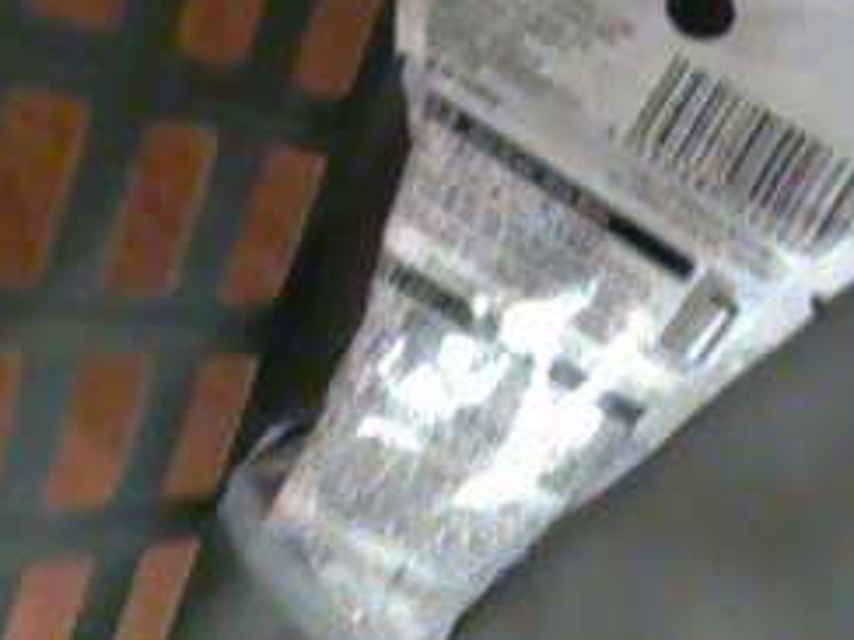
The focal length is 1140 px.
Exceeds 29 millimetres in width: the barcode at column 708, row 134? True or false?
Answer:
false
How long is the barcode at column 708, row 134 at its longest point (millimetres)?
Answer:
It's about 30 millimetres long.
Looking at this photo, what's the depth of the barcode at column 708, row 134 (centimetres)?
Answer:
Depth: 14.6 centimetres.
